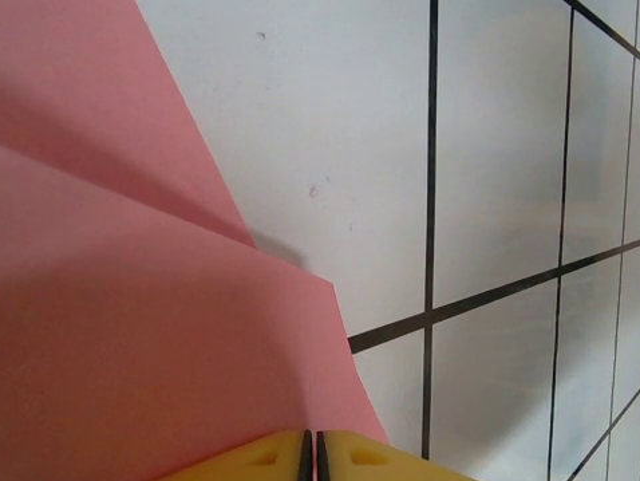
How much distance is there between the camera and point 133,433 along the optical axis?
0.224ft

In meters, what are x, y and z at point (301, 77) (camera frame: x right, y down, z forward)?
(-0.003, -0.029, 0.095)

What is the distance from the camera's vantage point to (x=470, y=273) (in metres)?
0.150

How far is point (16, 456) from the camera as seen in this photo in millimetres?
58

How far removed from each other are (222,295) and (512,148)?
4.67 inches

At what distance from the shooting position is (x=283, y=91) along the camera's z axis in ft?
0.302

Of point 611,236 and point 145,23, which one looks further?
point 611,236

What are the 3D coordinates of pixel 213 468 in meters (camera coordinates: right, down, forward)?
(-0.015, 0.032, 0.074)

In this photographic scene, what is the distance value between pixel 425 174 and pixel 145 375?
0.083m

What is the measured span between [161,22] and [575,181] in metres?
0.188

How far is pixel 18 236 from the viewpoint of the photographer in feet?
0.190

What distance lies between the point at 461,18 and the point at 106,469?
0.129 meters

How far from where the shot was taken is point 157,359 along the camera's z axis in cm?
7.2

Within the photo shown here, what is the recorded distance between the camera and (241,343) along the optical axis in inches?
3.30

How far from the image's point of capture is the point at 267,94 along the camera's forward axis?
0.089 metres

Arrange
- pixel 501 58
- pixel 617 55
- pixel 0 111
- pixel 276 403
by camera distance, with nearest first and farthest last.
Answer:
pixel 0 111, pixel 276 403, pixel 501 58, pixel 617 55

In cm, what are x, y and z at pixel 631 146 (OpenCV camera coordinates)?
(16.3, -4.9, 28.2)

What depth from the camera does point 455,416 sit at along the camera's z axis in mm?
149

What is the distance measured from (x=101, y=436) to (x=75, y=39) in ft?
0.162

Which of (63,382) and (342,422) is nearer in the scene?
(63,382)

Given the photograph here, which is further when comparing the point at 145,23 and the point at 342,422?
the point at 342,422

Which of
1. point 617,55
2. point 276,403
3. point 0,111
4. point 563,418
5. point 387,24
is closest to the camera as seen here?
point 0,111

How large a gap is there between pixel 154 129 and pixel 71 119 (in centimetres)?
1.2
